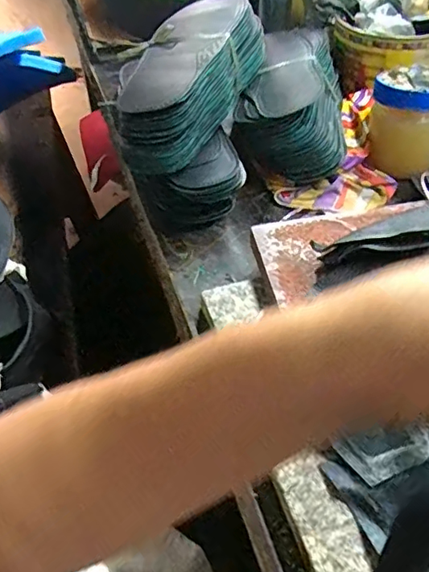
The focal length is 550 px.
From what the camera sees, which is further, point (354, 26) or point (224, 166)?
point (354, 26)

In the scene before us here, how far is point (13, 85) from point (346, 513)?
33.39 inches

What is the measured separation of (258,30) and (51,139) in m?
0.69

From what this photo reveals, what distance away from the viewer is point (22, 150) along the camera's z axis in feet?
3.74

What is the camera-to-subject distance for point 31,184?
1128 mm

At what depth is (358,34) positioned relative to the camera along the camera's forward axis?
2.090 ft

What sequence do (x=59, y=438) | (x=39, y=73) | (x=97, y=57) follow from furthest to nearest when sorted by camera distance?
(x=39, y=73), (x=97, y=57), (x=59, y=438)

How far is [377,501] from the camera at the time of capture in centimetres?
33.3

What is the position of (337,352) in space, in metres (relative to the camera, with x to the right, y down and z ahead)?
(0.037, 0.020, 0.168)

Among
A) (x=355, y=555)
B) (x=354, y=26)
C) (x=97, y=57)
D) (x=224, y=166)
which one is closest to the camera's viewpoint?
(x=355, y=555)

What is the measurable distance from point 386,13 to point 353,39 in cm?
4.6

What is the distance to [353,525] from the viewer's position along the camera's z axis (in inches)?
13.09

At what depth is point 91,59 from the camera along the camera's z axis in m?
0.81

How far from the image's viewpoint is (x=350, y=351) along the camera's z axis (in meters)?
0.17

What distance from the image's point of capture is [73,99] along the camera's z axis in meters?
2.20

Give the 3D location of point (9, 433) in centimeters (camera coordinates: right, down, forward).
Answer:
(-9.4, 6.7, 25.1)

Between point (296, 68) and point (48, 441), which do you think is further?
point (296, 68)

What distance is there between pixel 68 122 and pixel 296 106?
1961 millimetres

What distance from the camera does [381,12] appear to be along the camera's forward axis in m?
0.61

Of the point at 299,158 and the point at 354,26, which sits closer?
the point at 299,158

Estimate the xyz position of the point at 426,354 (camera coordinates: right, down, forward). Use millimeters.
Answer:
(59, 19, 158)

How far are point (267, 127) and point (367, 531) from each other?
0.37 metres

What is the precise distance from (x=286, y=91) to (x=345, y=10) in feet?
0.63
